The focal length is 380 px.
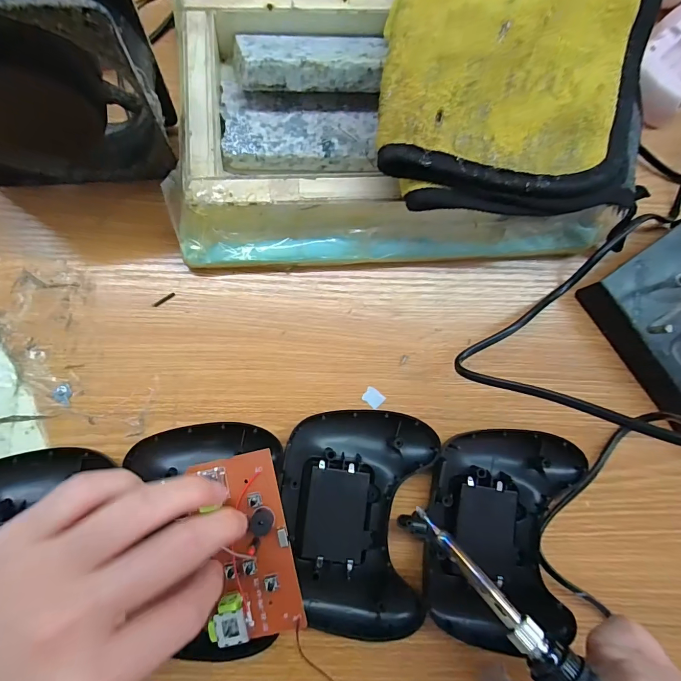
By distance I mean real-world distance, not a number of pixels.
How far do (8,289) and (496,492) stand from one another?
0.324 meters

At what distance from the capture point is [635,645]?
0.610 feet

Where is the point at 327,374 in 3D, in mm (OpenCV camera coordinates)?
(-11, 22, 244)

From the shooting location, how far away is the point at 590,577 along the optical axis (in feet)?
0.840

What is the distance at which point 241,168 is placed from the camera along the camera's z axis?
239 millimetres

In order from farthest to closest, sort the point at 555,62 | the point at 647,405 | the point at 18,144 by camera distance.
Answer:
1. the point at 647,405
2. the point at 555,62
3. the point at 18,144

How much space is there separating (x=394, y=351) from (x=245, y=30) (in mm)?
217

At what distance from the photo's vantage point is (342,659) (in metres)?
0.219

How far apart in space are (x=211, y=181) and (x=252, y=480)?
0.546ft

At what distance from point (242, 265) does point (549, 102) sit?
0.191 metres

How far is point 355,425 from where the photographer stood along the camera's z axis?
0.239 metres

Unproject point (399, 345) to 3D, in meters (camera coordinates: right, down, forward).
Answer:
(0.036, 0.004, 0.255)

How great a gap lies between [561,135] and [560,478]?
197 mm

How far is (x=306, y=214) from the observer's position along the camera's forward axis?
22.5 cm

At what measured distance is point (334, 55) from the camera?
0.225 m

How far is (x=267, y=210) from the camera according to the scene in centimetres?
21.5

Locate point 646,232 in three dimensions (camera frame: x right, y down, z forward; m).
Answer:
(0.215, -0.077, 0.305)

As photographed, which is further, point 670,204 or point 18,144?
point 670,204

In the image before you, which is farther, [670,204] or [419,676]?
[670,204]

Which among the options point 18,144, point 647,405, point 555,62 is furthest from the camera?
point 647,405

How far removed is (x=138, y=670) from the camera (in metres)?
0.119

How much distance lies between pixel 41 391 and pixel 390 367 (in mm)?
216

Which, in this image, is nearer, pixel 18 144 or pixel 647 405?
pixel 18 144
